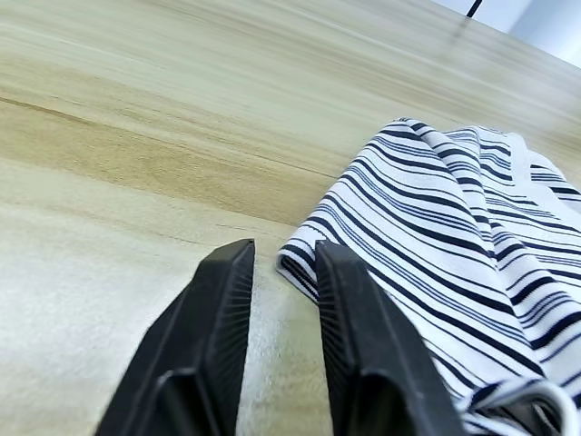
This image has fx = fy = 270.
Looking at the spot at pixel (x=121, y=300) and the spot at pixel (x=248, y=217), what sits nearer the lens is the spot at pixel (x=121, y=300).
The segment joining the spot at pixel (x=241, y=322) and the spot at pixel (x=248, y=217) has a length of 5.7 centimeters.
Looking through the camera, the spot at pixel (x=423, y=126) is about 17.2 centimeters away.
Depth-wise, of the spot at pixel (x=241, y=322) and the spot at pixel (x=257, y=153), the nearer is the spot at pixel (x=241, y=322).
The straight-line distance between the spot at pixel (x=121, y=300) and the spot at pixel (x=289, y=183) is 8.9 centimeters.
